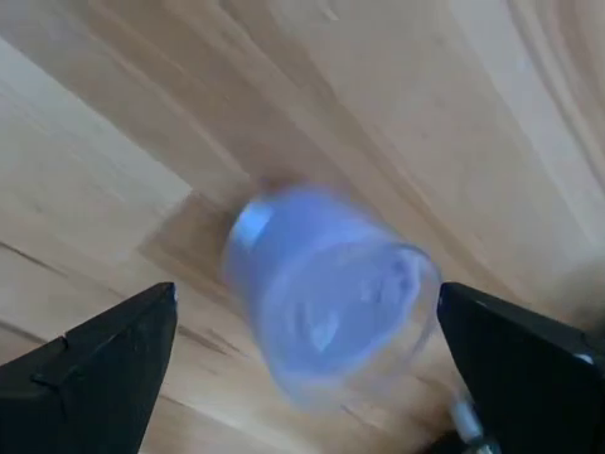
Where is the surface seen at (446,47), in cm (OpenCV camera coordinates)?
(4.3, -5.4, 12.4)

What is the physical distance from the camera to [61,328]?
15.2 centimetres

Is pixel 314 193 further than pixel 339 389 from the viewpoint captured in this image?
No

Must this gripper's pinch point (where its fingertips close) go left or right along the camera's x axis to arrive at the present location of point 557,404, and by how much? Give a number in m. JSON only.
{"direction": "right", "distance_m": 0.040}

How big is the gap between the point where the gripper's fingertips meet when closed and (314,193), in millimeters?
43

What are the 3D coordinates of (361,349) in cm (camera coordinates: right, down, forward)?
(1.9, 4.0, 13.4)

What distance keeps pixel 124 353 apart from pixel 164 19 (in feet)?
0.28

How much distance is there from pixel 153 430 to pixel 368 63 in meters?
0.19

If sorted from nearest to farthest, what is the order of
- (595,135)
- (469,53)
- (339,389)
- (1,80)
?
(1,80), (469,53), (595,135), (339,389)

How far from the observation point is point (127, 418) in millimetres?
77

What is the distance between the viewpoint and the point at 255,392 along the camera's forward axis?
19.5 centimetres

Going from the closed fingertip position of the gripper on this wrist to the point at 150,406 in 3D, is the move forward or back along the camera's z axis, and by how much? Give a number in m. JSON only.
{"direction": "back", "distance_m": 0.022}

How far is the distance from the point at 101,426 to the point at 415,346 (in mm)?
159

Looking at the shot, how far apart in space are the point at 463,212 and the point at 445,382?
107 mm

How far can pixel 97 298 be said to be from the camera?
5.81 inches

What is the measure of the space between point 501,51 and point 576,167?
0.06 meters

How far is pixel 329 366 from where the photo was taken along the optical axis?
133mm

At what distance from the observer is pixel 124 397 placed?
0.07m

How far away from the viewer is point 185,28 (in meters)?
0.11

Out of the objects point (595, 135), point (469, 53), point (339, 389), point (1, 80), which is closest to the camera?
point (1, 80)

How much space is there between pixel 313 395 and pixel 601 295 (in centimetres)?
14.7

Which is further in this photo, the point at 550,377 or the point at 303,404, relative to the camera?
the point at 303,404

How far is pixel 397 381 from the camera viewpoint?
211 mm

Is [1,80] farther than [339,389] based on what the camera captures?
No

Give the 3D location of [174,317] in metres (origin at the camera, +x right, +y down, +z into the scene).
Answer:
(-0.034, 0.024, 0.105)

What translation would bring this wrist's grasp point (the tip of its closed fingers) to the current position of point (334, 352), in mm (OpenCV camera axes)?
(7, 22, 22)

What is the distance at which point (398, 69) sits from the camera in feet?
0.41
